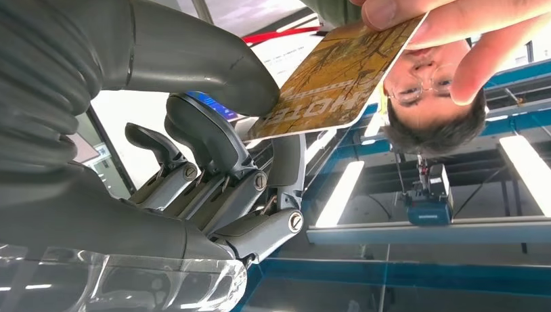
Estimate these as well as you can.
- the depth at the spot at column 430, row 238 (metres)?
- Depth: 2.068 m.
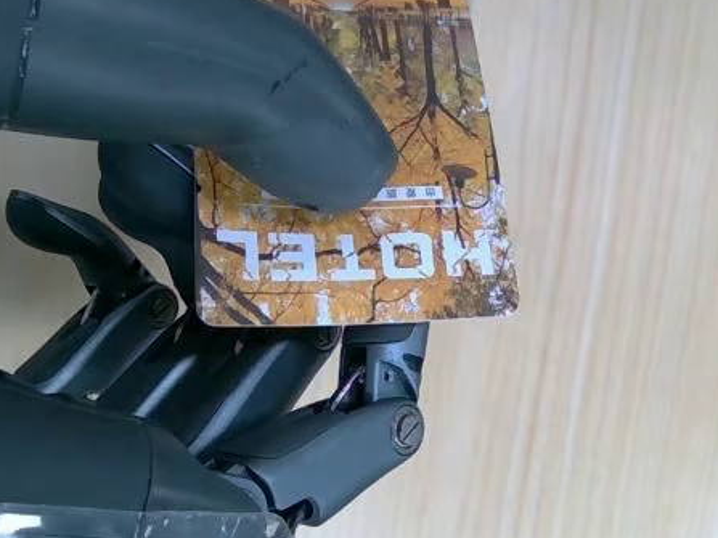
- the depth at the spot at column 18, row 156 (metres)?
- Depth: 0.182 m.
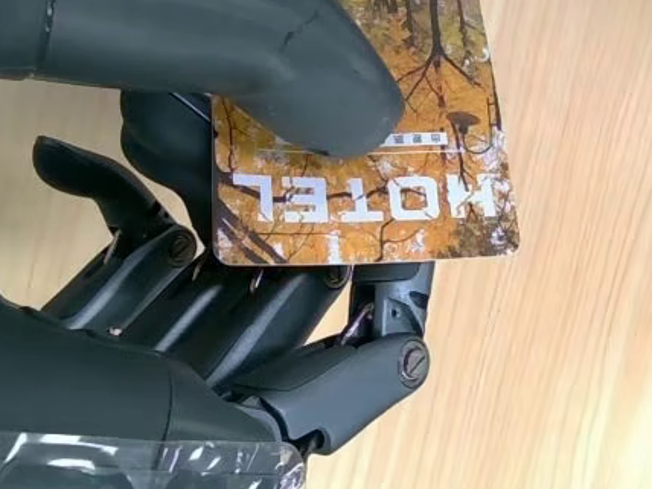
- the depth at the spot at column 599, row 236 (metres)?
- Depth: 0.295 m.
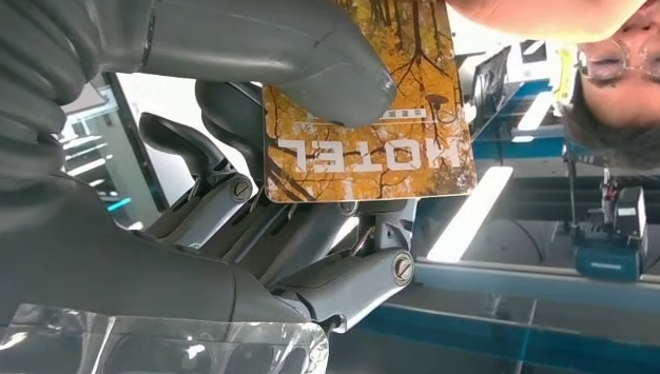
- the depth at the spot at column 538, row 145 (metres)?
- Depth: 3.579 m.
